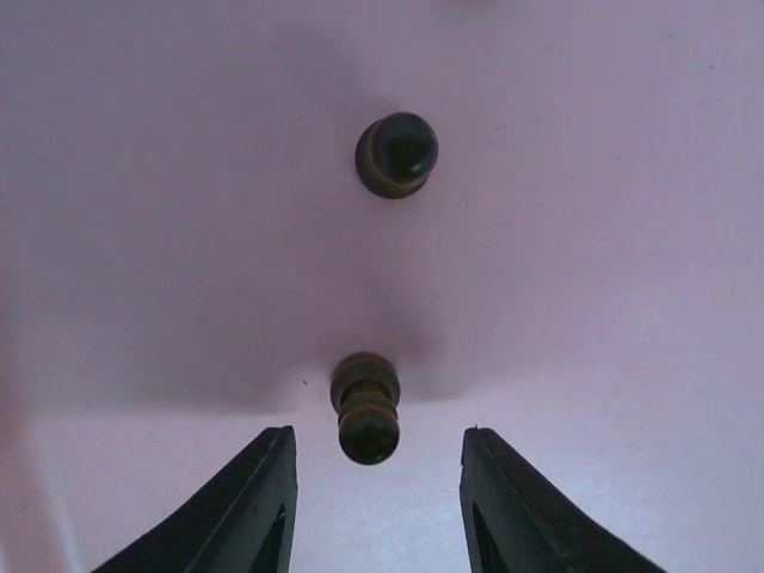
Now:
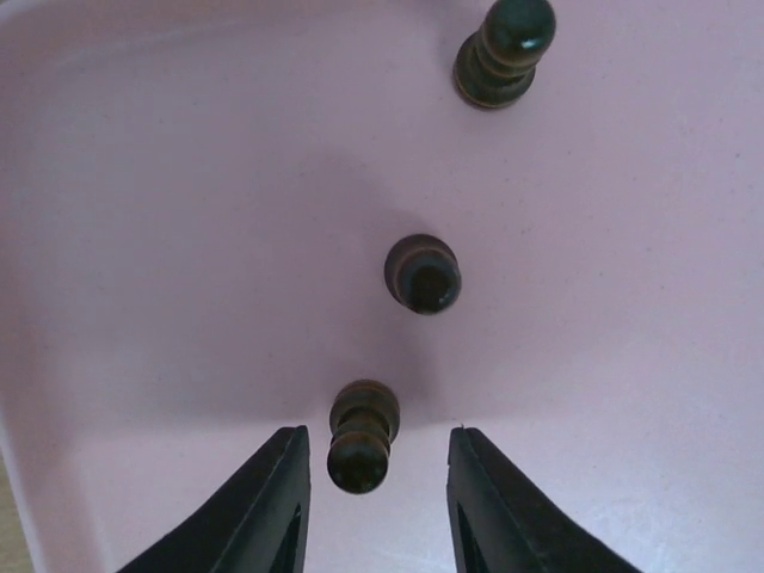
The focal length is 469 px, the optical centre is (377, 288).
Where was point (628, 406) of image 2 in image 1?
[587, 313]
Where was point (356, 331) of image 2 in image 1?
[321, 221]
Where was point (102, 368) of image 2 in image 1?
[39, 247]
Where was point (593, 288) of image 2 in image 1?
[563, 192]
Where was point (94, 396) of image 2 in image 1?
[30, 279]
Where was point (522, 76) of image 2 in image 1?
out of view
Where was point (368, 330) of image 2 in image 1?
[334, 220]
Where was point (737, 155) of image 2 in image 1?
[711, 67]
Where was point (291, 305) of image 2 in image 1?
[254, 188]
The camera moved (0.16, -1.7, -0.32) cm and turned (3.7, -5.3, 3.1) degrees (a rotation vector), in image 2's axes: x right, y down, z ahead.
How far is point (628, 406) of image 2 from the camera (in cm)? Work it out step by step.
Same point in image 1: (587, 313)
Lens distortion: small
Corrected for the turn = (587, 313) rotated by (-3.7, 5.3, -3.1) degrees = (645, 332)
Disparity in y = 332 - 406 = -74 px
Pixels from centre = 332 - 288 = 44 px
Depth = (focal length * move down - pixels from centre * move ahead) / disparity = (469 * (-1.7) - 44 * (-0.32)) / (-74) = (-797.3 - (-14.08)) / (-74) = -783.22 / (-74) = 10.6 cm
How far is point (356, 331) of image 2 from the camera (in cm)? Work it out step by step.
Same point in image 1: (321, 221)
Lens distortion: small
Corrected for the turn = (321, 221) rotated by (-3.7, 5.3, -3.1) degrees = (362, 254)
Disparity in y = 254 - 331 = -77 px
Pixels from centre = 254 - 288 = -34 px
Depth = (focal length * move down - pixels from centre * move ahead) / disparity = (469 * (-1.7) - (-34) * (-0.32)) / (-77) = (-797.3 - 10.88) / (-77) = -808.18 / (-77) = 10.5 cm
